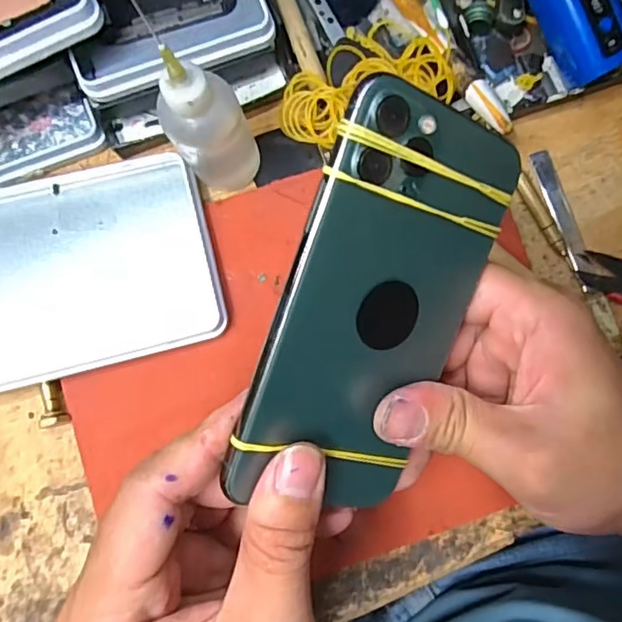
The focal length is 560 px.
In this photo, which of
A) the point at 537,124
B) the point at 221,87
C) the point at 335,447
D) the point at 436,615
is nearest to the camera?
the point at 335,447

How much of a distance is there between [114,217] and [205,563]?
0.191 m

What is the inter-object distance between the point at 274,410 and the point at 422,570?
15.9cm

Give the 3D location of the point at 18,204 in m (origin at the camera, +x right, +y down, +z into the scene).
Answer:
(-0.153, -0.056, 0.323)

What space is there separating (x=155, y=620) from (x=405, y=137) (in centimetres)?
16.2

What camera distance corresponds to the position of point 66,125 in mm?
318

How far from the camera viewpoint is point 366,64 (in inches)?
12.00

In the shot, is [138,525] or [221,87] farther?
[221,87]

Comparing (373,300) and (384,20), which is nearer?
(373,300)

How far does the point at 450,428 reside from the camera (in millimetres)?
192

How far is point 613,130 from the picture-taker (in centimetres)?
30.6

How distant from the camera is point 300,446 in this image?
0.182 m

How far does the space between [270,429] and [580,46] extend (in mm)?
254

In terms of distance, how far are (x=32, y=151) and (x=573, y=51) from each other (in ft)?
0.954

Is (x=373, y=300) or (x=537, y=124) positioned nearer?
(x=373, y=300)

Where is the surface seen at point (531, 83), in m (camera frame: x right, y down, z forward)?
(0.126, -0.129, 0.306)

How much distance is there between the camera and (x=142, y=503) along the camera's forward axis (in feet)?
0.571

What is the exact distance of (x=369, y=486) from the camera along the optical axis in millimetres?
212

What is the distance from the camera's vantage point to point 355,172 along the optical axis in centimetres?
16.6

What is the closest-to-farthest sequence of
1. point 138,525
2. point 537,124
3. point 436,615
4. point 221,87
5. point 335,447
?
point 138,525
point 335,447
point 221,87
point 537,124
point 436,615

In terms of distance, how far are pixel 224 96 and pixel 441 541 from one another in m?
0.244

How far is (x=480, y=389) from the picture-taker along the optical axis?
0.737 feet

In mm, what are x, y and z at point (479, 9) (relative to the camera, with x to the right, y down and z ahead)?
(94, -167, 304)
